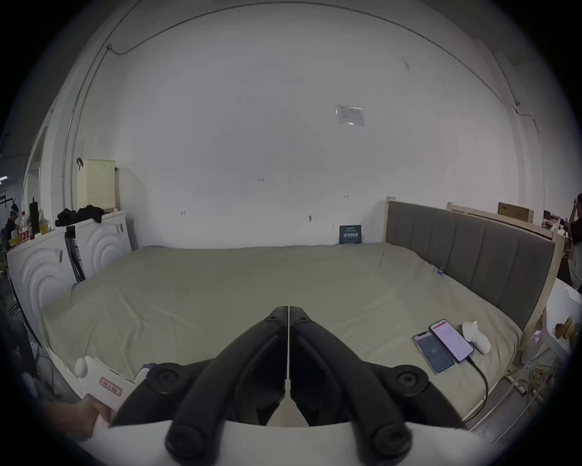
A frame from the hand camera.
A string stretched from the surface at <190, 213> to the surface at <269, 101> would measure 1030 millimeters.
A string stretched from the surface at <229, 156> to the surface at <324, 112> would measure 767 millimeters.
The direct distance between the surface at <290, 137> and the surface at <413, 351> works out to 1294 millimeters.
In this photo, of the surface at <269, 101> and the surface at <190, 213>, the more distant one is the surface at <190, 213>.
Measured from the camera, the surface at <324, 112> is 1051 millimeters away.
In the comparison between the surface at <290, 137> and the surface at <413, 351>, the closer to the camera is the surface at <413, 351>.
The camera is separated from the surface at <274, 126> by 1068 millimeters.
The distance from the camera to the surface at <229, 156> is 1101 millimeters.
